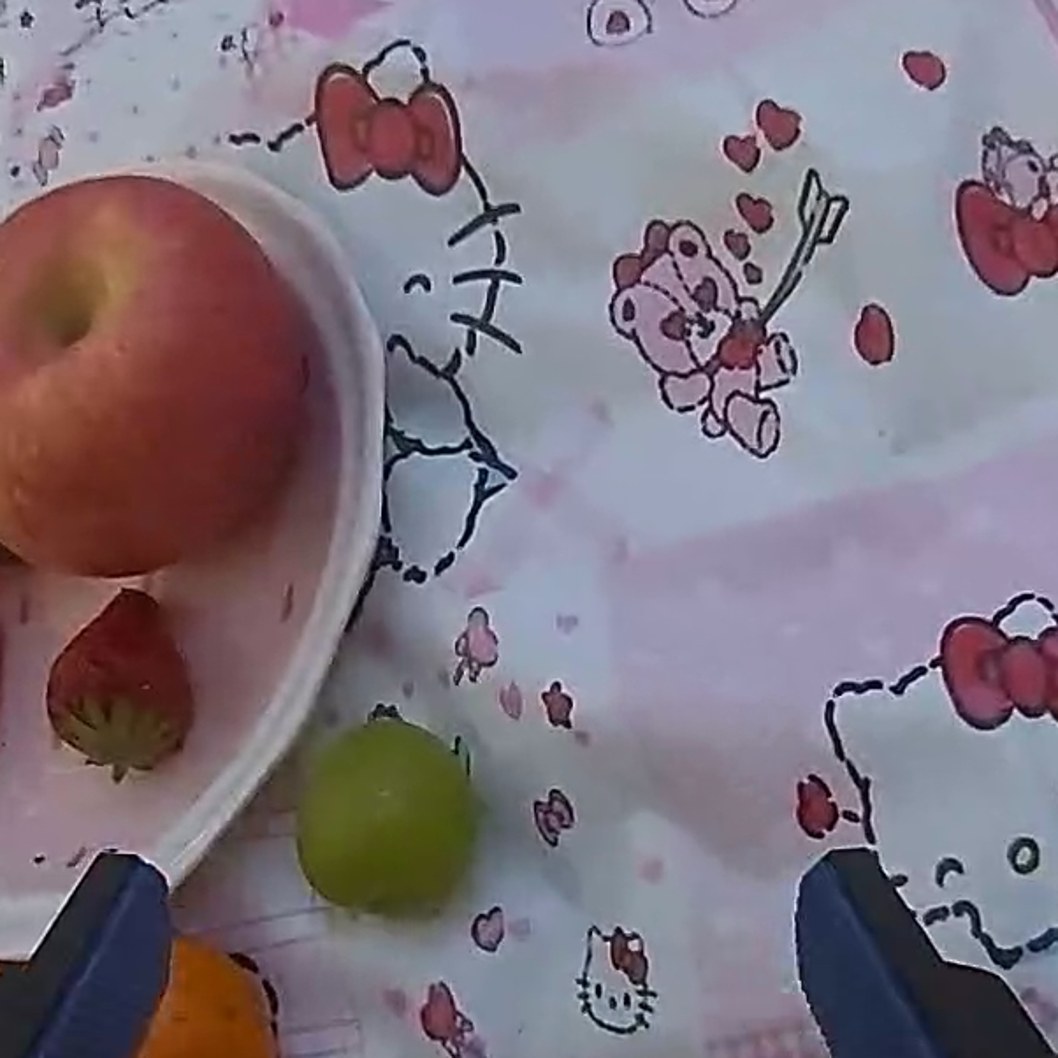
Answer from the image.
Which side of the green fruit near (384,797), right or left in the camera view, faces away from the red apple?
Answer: Right
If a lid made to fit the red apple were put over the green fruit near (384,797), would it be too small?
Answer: No
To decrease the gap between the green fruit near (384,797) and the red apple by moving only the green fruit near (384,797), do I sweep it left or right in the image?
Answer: Left
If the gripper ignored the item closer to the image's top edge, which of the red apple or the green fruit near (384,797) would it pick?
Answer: The green fruit
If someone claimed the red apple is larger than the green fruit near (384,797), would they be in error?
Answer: No
